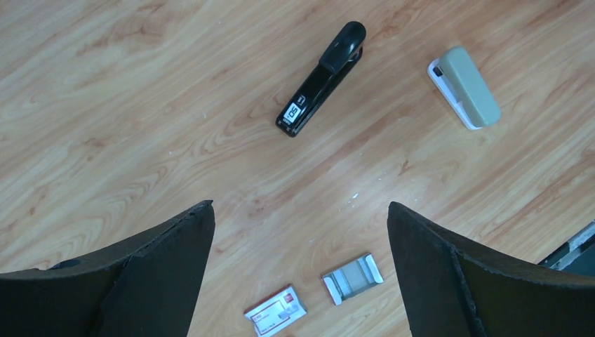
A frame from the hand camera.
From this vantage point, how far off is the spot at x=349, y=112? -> Approximately 0.395 m
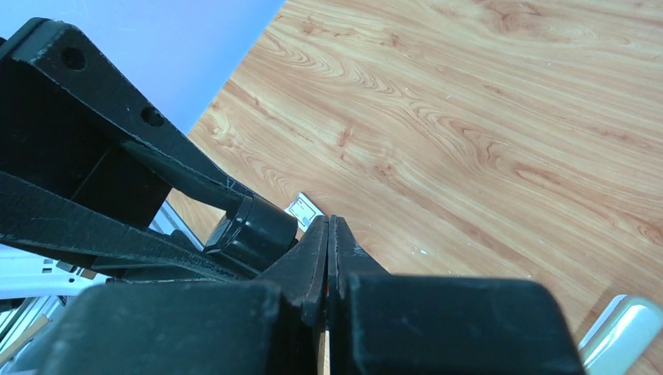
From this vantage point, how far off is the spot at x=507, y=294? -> Approximately 0.033 m
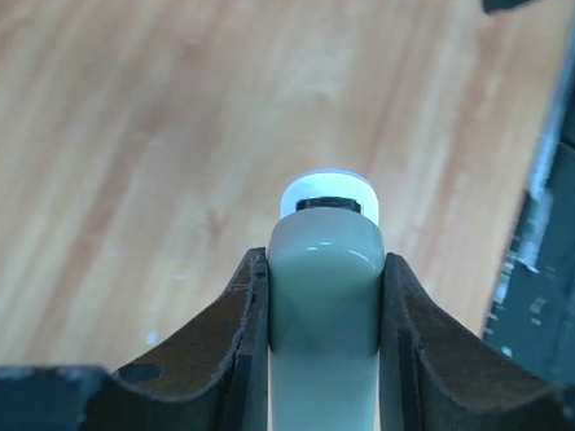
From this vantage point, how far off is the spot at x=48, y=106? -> Approximately 0.331 m
